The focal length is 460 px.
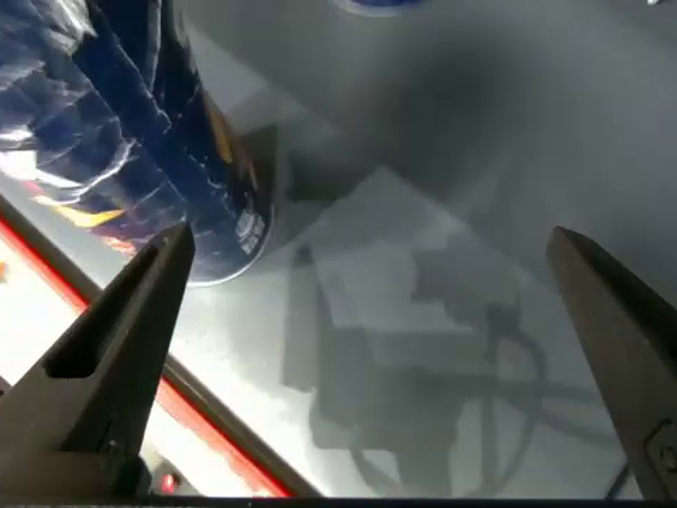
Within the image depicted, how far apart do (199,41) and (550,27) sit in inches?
8.30

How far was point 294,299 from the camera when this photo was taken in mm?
223

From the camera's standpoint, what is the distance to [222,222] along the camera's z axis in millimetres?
171

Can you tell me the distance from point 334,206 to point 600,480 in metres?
0.18

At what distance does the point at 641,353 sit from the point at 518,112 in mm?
205

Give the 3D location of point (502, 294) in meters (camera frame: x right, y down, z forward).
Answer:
(0.082, 0.020, 0.228)

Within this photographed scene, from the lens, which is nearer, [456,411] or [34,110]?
[34,110]

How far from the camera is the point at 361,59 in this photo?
265mm

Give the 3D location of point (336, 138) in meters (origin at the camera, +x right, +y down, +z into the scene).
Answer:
(-0.001, -0.062, 0.249)

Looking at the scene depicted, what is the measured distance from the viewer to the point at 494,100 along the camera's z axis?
260 mm

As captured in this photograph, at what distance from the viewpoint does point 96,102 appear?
3.57 inches

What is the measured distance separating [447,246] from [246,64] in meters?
0.15

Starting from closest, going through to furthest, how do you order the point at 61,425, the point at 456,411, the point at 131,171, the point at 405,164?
the point at 61,425
the point at 131,171
the point at 456,411
the point at 405,164

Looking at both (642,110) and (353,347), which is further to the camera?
(642,110)

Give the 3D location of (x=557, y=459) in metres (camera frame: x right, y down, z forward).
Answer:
(0.100, 0.093, 0.207)

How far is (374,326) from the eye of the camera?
22.1 cm

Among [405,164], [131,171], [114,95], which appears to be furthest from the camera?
[405,164]

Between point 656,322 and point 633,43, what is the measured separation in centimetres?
24.7

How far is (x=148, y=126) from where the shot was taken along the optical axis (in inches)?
4.17

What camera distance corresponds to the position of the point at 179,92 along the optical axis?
0.11m

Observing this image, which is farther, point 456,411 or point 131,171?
point 456,411

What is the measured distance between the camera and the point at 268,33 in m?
0.27

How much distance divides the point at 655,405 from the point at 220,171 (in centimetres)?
13.1
